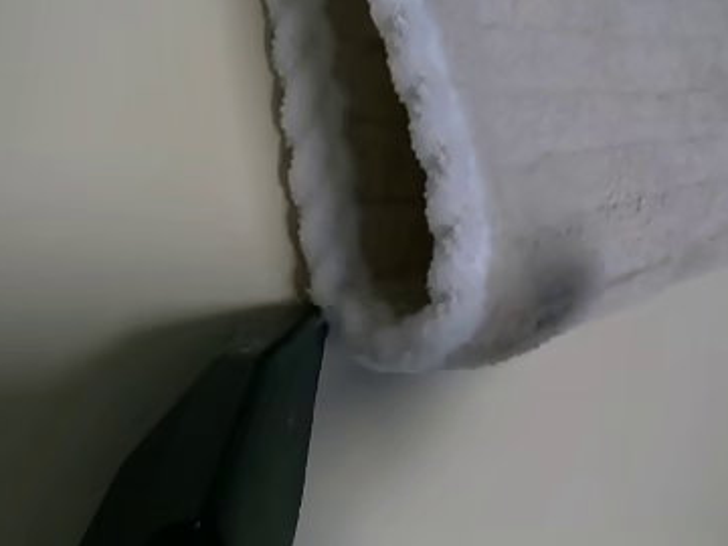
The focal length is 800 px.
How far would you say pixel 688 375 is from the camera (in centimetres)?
22.7

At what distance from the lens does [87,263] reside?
0.374ft

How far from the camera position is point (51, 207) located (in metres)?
0.111

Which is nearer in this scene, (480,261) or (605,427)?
(480,261)

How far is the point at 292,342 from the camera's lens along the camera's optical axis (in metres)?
0.109

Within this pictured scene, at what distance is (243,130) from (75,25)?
2.8 centimetres

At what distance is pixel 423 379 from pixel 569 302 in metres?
0.032

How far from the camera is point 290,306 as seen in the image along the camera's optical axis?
0.439 ft

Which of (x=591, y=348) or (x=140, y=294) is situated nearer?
(x=140, y=294)

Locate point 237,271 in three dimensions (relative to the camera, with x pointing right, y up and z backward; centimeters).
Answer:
(-1.9, 0.0, -12.8)

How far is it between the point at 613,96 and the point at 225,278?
9.2 centimetres

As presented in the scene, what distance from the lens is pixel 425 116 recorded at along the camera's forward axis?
4.53 inches

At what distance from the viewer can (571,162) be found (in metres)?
0.150

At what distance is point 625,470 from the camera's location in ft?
0.666

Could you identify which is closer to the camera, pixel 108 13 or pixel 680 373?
pixel 108 13

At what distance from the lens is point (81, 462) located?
0.113 m

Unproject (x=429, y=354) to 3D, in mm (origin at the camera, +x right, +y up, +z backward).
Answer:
(10, -13, -121)

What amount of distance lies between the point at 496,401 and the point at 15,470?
95 mm

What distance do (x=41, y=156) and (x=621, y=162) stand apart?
11.1cm

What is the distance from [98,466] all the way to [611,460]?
0.132m

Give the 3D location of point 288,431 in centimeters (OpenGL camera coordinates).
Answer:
(-0.9, -2.1, -10.6)
